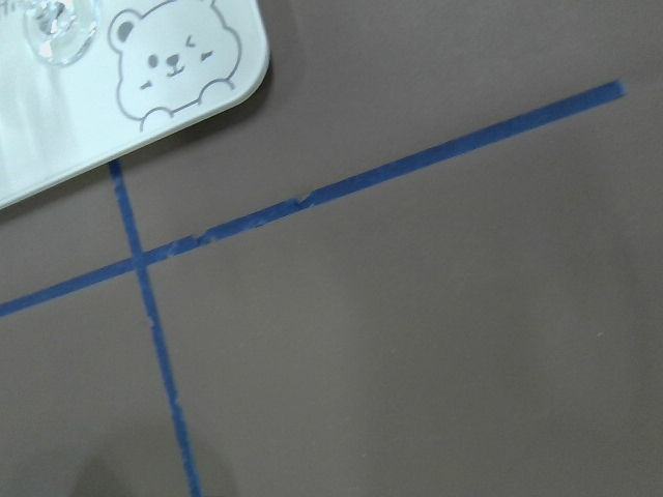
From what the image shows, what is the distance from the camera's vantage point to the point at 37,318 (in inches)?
14.90

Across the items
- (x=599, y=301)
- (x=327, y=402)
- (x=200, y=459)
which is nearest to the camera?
(x=599, y=301)

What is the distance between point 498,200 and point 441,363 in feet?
0.34

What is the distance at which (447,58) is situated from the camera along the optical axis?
286 mm

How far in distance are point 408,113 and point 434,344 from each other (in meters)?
0.14

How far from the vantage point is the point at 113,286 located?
1.172 feet

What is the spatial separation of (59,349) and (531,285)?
346 mm

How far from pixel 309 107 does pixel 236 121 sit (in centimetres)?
5.3

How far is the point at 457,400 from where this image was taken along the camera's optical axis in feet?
0.94

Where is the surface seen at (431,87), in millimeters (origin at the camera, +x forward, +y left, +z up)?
(289, -60, 96)

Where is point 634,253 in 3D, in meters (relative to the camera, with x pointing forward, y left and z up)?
(0.258, -0.163, -0.003)

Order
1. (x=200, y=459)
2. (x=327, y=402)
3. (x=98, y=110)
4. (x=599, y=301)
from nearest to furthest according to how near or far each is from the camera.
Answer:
(x=599, y=301) → (x=327, y=402) → (x=200, y=459) → (x=98, y=110)

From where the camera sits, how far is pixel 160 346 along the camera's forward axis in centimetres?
34.5

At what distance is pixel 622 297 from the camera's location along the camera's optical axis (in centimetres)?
26.0

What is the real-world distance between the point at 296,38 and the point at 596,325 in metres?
0.25

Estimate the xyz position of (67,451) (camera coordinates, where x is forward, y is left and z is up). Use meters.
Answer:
(0.370, 0.205, -0.159)

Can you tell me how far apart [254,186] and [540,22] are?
19.9 centimetres

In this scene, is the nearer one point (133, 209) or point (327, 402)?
point (327, 402)

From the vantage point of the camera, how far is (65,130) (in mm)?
366

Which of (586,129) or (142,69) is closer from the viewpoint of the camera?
(586,129)

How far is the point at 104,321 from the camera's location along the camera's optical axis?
36.0 centimetres

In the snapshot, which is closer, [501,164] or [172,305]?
[501,164]

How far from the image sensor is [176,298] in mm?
341
